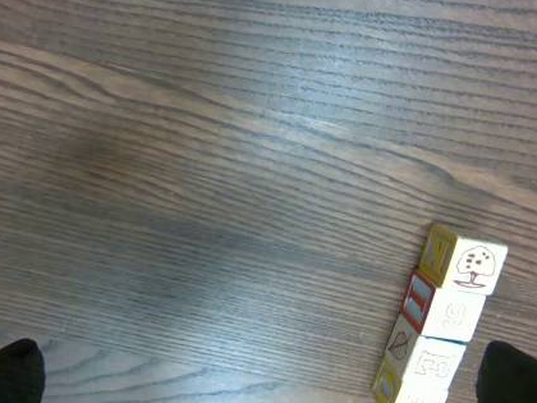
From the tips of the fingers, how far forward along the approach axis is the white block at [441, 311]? 11.3 centimeters
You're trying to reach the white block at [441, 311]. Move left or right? Right
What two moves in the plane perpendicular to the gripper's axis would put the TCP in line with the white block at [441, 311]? 10.4 centimeters to the right, 7.6 centimeters down
